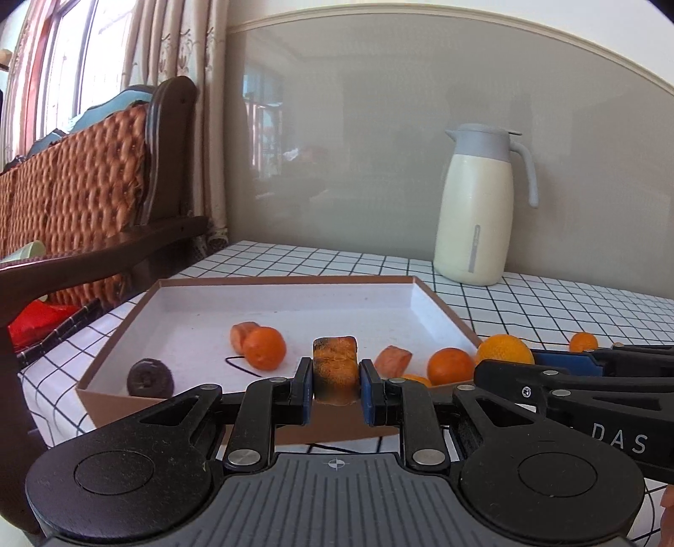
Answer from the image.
(1) Which way in the image should the small orange at column 263, row 344 be dragged so it ends up nearer the tall cream jug, right or left?
Solution: Right
(2) To slide the small orange at column 263, row 344 until it touches the tall cream jug, which way, left or right, must the small orange at column 263, row 344 be pushed as seen in the image?
Solution: Right
(3) Reading the image from its top edge downward, does the small orange at column 263, row 344 come before the tall cream jug?
Solution: No
(4) With view-space z negative in front of the camera, would the small orange at column 263, row 344 or the tall cream jug have a z of smaller magnitude? Answer the tall cream jug or the small orange at column 263, row 344.
Solution: The small orange
